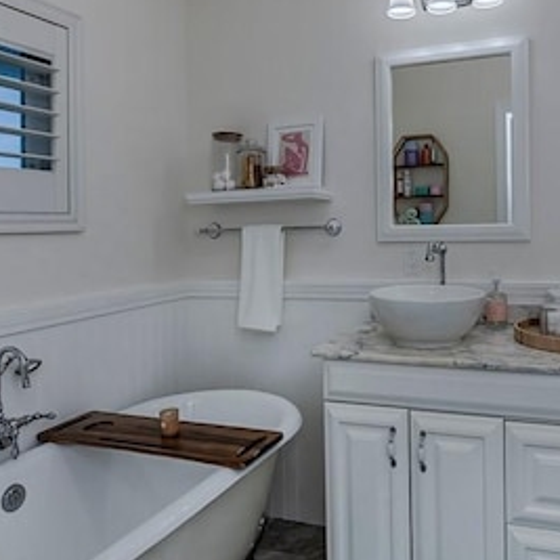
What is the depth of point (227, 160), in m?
2.467
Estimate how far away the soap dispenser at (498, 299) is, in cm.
211.3
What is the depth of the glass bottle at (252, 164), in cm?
242.4
